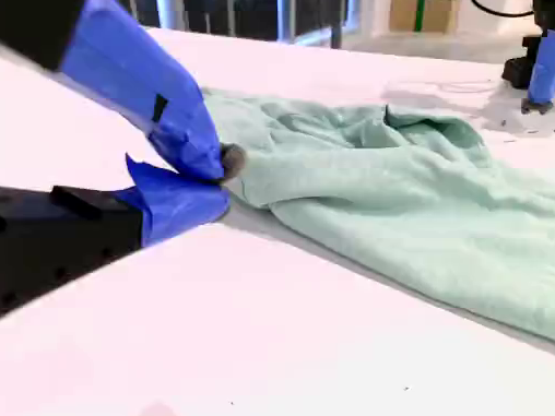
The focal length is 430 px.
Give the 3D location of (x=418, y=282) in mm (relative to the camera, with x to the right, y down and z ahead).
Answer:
(57, 30, 178)

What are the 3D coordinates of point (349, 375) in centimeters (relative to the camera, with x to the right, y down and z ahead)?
(2.4, 5.5, 14.3)

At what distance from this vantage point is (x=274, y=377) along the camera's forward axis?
5.63 inches

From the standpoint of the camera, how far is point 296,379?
0.142m

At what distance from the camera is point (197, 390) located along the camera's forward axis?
13.9 centimetres

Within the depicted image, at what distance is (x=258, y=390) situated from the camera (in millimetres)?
139

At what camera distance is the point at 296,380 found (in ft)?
0.465

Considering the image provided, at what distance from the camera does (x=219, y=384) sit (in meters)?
0.141

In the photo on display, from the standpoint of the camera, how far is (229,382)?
0.141 meters

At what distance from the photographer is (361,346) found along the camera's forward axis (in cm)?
15.3

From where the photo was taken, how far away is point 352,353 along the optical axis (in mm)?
151
